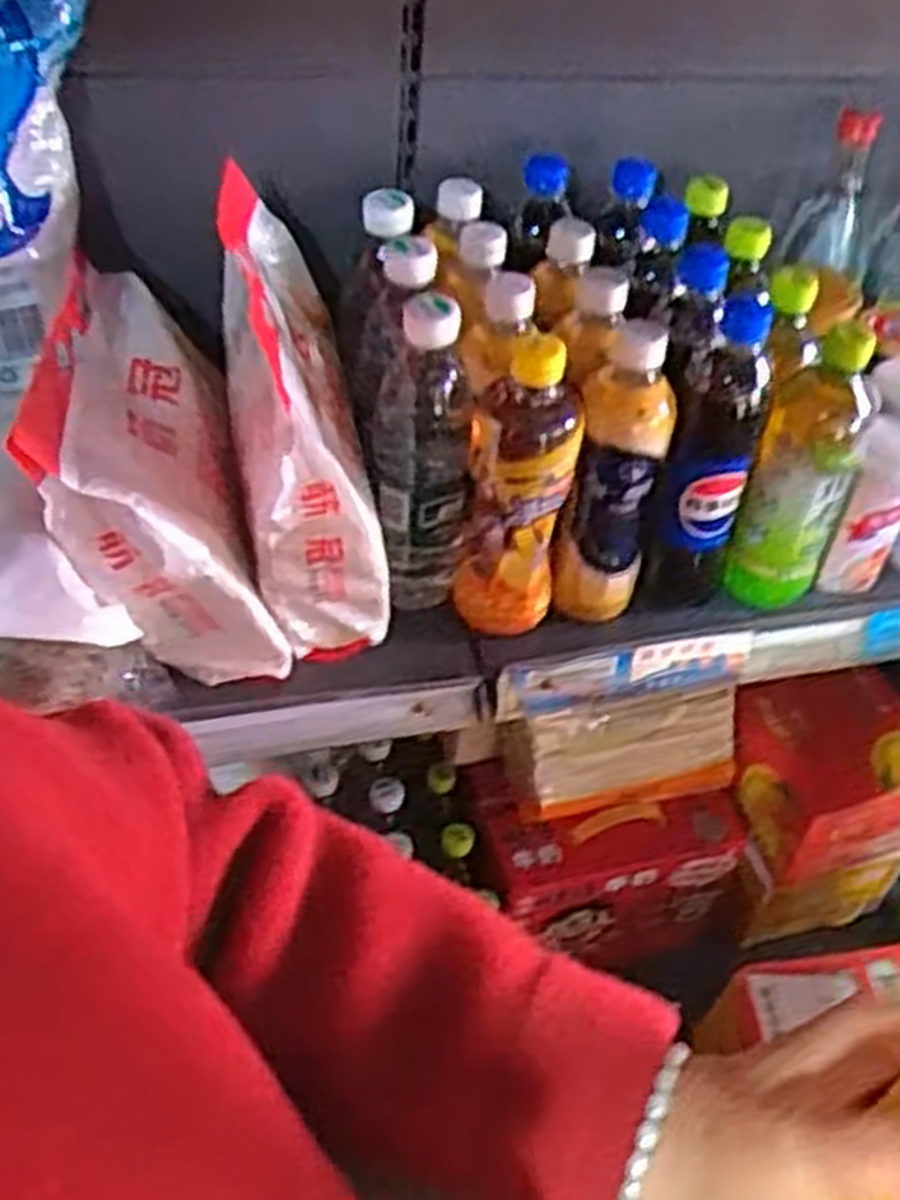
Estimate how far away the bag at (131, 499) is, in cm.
69.9
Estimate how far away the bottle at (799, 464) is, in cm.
72.9
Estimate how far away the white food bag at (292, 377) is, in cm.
70.5
